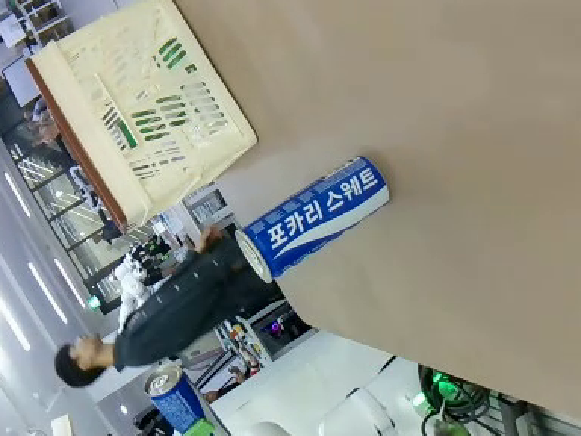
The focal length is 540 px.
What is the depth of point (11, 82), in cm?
564.0
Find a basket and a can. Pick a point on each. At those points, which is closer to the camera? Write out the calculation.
Basket: at (161, 127), depth: about 64.1 cm
Can: at (342, 199), depth: about 45.7 cm
Compare the depths: 45.7 < 64.1
Answer: can
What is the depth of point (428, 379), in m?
0.91
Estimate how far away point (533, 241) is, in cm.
34.1
